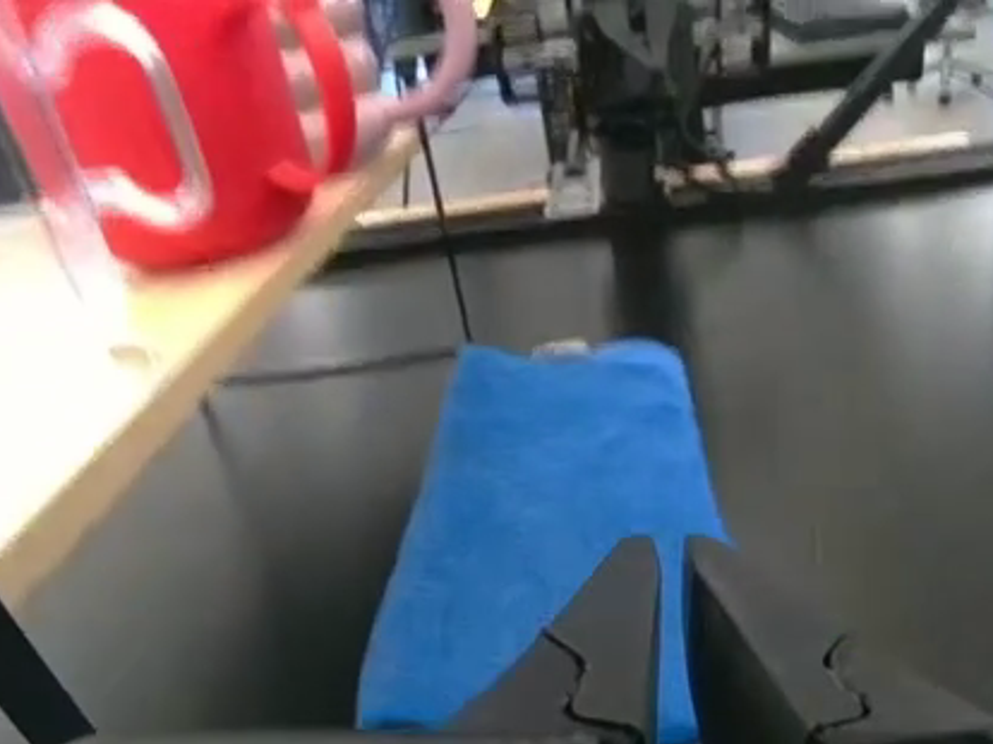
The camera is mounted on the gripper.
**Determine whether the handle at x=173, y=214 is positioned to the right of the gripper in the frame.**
No

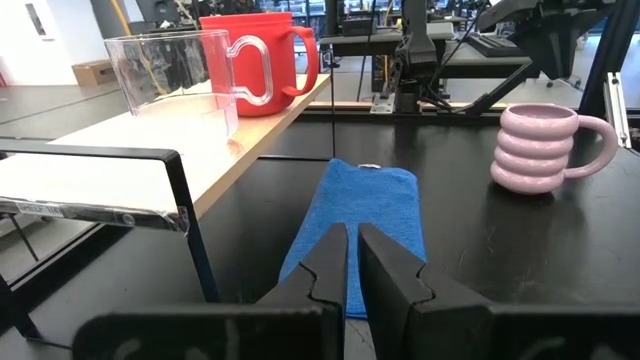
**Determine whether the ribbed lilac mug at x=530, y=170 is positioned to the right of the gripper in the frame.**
Yes

